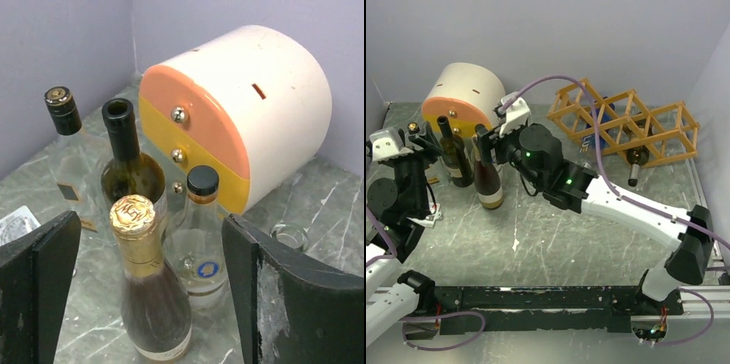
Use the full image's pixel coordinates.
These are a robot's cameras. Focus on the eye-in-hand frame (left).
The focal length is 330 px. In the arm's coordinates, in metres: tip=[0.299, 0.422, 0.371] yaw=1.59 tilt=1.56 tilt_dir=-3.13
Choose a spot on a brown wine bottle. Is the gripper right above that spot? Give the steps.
Brown wine bottle: pixel (153, 296)
Spot straight below the gripper: (172, 349)
Gap right in the picture ≈ -0.010 m
Gap up in the picture ≈ 0.014 m
Picture right, in the arm's axes = (cos(yaw), sin(yaw)) = (cos(1.59), sin(1.59)) = (-0.019, 1.000)
Picture up, in the arm's axes = (-sin(yaw), cos(yaw)) = (-1.000, -0.019)
Move = gap right × picture right + gap up × picture up = -0.010 × (-0.019, 1.000) + 0.014 × (-1.000, -0.019) = (-0.014, -0.010) m
Target = tip + move = (0.299, 0.422) + (-0.014, -0.010) = (0.285, 0.412) m
Distance to move = √((-0.014)² + (-0.010)²) = 0.017 m
Lined up (within 0.02 m)? 0.017 < 0.02, so yes
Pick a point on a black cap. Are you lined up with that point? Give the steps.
Black cap: pixel (203, 181)
Spot straight below the gripper: (172, 349)
Gap right in the picture ≈ 0.035 m
Gap up in the picture ≈ 0.104 m
Picture right, in the arm's axes = (cos(yaw), sin(yaw)) = (cos(1.59), sin(1.59)) = (-0.019, 1.000)
Picture up, in the arm's axes = (-sin(yaw), cos(yaw)) = (-1.000, -0.019)
Move = gap right × picture right + gap up × picture up = 0.035 × (-0.019, 1.000) + 0.104 × (-1.000, -0.019) = (-0.105, 0.033) m
Target = tip + move = (0.299, 0.422) + (-0.105, 0.033) = (0.194, 0.455) m
Distance to move = √((-0.105)² + 0.033²) = 0.110 m
Lined up (within 0.02 m)? 0.110 ≥ 0.02, so no
